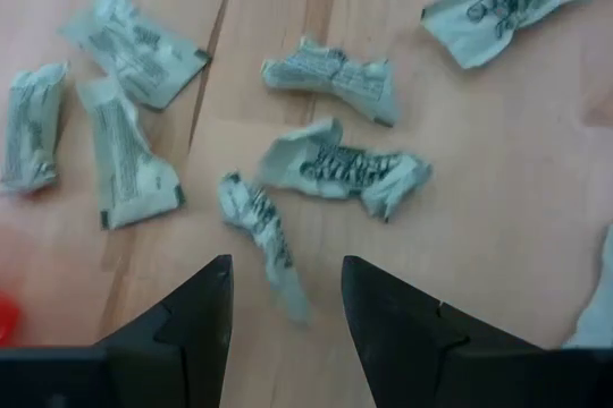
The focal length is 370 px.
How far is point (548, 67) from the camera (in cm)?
12.7
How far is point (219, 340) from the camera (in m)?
0.083
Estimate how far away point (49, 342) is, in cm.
12.7
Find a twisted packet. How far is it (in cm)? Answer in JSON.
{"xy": [261, 222], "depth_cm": 11.8}
